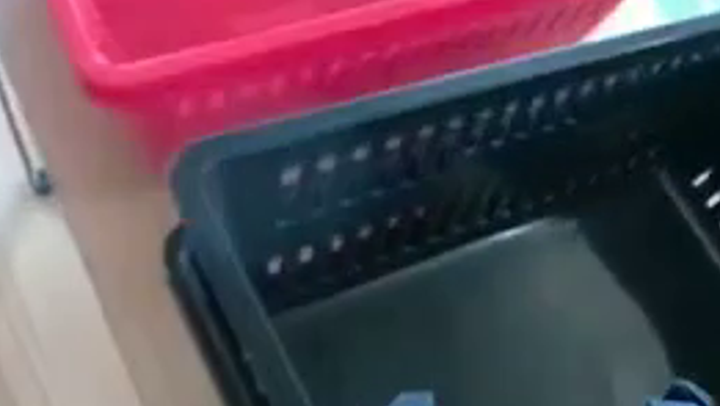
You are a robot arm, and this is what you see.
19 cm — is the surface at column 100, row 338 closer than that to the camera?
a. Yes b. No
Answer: b. No
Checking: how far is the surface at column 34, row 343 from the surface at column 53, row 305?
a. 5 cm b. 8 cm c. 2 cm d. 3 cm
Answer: c. 2 cm
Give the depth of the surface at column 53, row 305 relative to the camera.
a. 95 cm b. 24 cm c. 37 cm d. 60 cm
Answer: c. 37 cm
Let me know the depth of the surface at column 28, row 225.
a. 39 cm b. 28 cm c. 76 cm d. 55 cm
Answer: a. 39 cm
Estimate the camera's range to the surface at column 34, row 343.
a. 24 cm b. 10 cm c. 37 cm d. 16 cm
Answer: c. 37 cm
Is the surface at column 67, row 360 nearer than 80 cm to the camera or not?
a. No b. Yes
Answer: b. Yes
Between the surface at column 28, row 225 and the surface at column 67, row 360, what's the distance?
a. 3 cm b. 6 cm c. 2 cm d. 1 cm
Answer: b. 6 cm
